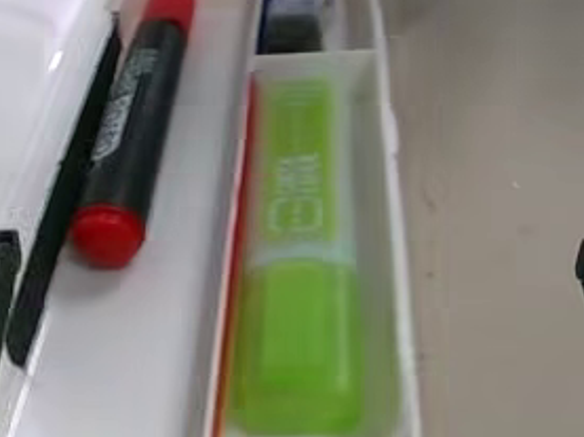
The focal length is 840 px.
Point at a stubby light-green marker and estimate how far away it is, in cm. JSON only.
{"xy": [300, 260], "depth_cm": 18.4}
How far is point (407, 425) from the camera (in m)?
0.157
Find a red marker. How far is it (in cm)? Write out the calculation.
Position in the image: (131, 123)
Edge pixels: (106, 115), (165, 133)
Size in pixels = sqrt((165 - 106)^2 + (133 - 115)^2) = 62 px
Physical size: about 1.7 cm
Depth = focal length * physical size / size in pixels = 840 * 1.7 / 62 = 23.0 cm
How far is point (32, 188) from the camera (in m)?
0.206
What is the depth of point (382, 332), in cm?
18.3
